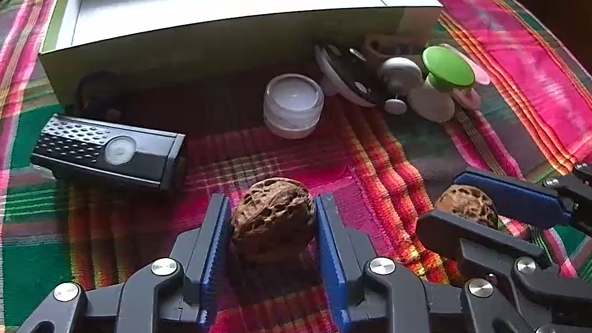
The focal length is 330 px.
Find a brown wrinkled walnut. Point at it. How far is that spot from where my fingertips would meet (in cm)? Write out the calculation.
Where the fingertips would meet: pixel (270, 205), depth ≈ 13.1 cm
Brown wrinkled walnut: pixel (272, 220), depth ≈ 10.3 cm
Forward = object depth - fingertip depth = 10.3 - 13.1 = -2.8 cm
Right of the fingertips ≈ 0.1 cm
Down from the fingertips ≈ -0.2 cm
Distance = √(forward² + right² + down²) = √((-2.8)² + 0.1² + (-0.2)²) = 2.8 cm
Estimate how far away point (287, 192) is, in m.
0.109
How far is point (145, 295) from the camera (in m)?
0.067
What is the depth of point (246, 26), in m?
0.159
